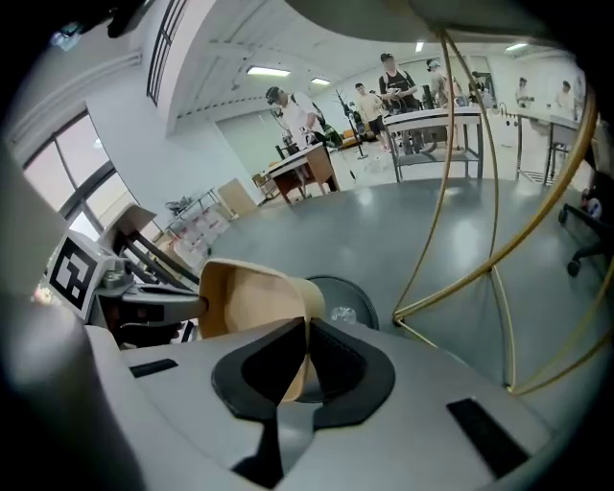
Please report the distance between the lens and the point at [204, 224]. (in cm) No need to be exact.
Answer: 223 centimeters
Camera distance of the point at [435, 243] (cm)? No need to be exact.
Answer: 50 centimeters
Please tell me the depth of the point at [393, 331] as seen from the camera. (in cm) No need to be exact.
Answer: 37 centimeters
Which is further into the scene, the point at [200, 198] or the point at [222, 149]?
Answer: The point at [222, 149]
